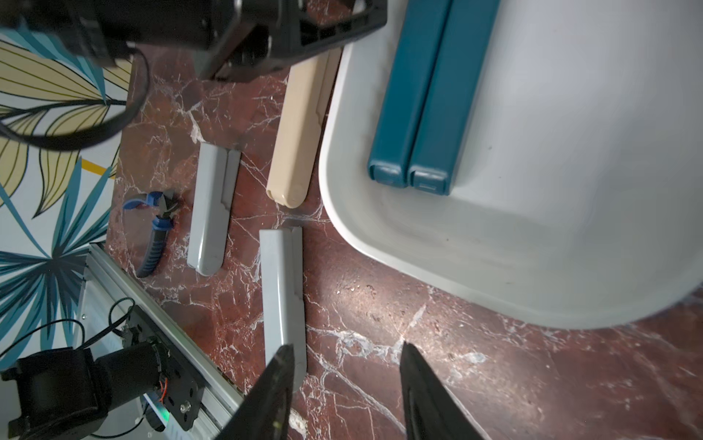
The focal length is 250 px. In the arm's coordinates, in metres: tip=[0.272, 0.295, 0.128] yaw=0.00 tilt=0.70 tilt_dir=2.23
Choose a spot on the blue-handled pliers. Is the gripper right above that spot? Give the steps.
Blue-handled pliers: at (157, 199)
Spot straight below the gripper: (413, 296)
Error right in the picture ≈ -0.355 m
Error up in the picture ≈ 0.092 m
Picture right, in the arm's axes = (cos(yaw), sin(yaw)) = (cos(0.00), sin(0.00)) = (1.000, 0.000)
Picture up, in the arm's axes = (-sin(yaw), cos(yaw)) = (0.000, 1.000)
Move = error right × picture right + error up × picture up = -0.355 × (1.000, 0.000) + 0.092 × (0.000, 1.000) = (-0.355, 0.092) m
New position = tip + move = (0.272, 0.295) + (-0.355, 0.092) = (-0.083, 0.387) m
Length of the move = √((-0.355)² + 0.092²) = 0.367 m
Lined up (within 0.02 m)? 0.367 ≥ 0.02, so no
